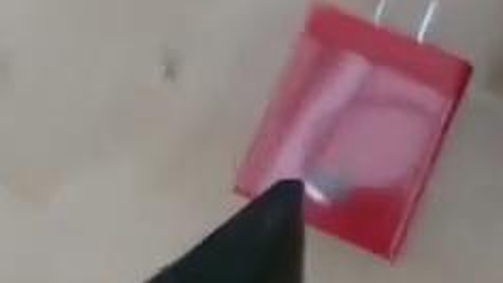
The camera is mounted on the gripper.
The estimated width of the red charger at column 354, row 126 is 5 centimeters.
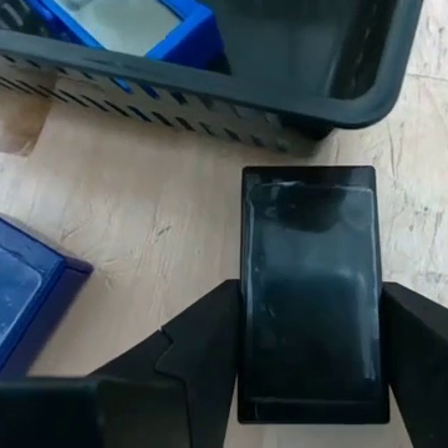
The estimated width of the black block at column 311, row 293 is 3 centimeters.
